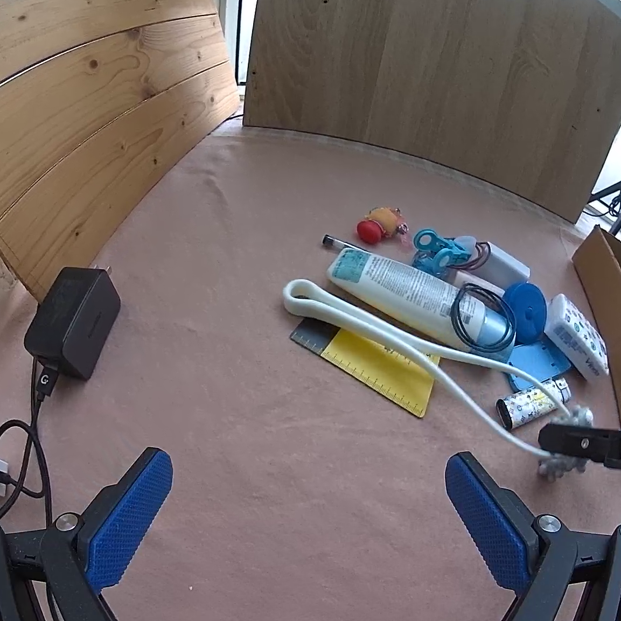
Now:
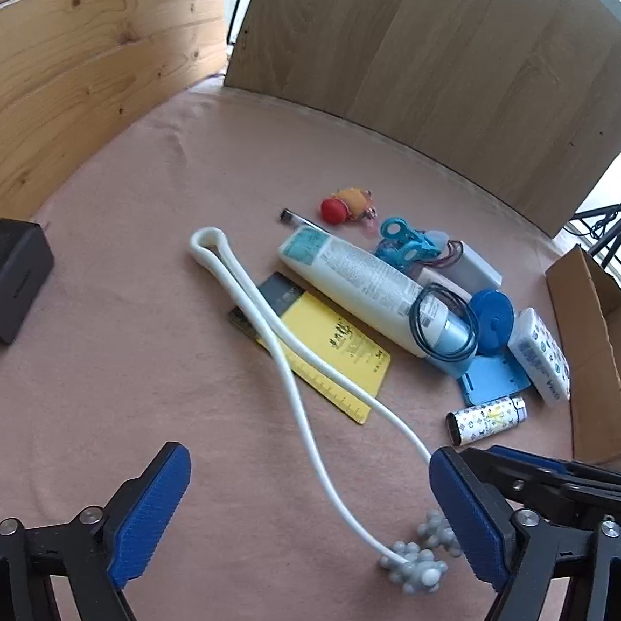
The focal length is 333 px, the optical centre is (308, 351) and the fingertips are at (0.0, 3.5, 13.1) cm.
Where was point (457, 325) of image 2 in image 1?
[495, 318]
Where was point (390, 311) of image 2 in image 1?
[433, 313]
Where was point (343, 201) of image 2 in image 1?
[376, 221]
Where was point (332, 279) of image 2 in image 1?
[378, 293]
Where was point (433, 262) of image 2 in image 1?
[465, 264]
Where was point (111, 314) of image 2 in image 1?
[184, 345]
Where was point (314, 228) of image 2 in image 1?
[355, 249]
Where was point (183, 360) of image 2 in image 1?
[256, 377]
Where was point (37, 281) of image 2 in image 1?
[109, 321]
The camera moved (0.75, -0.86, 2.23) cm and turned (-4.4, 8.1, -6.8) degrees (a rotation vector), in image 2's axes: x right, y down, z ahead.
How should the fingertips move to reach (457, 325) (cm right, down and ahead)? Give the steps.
Same point in image 1: (495, 318)
Lens distortion: too large to triangulate
Estimated depth: about 19.4 cm
Right of the camera: about 9.4 cm
Down from the camera: about -1.7 cm
Offset = (right, down, depth) - fingertips = (9.4, -1.7, 19.4) - (0.0, 3.5, 13.1) = (9.4, -5.2, 6.3) cm
Is that point where the fingertips would close? no
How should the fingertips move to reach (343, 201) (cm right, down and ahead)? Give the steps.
Same point in image 1: (376, 221)
Lens distortion: small
Corrected for the turn = (376, 221) rotated by (4.4, -8.1, 6.8) degrees = (346, 200)
Parallax in x = 346 - 343 = 3 px, too small to triangulate
Estimated depth: about 23.7 cm
Right of the camera: about 2.7 cm
Down from the camera: about -11.5 cm
Offset = (right, down, depth) - fingertips = (2.7, -11.5, 23.7) - (0.0, 3.5, 13.1) = (2.7, -15.0, 10.6) cm
Is that point where the fingertips would close? no
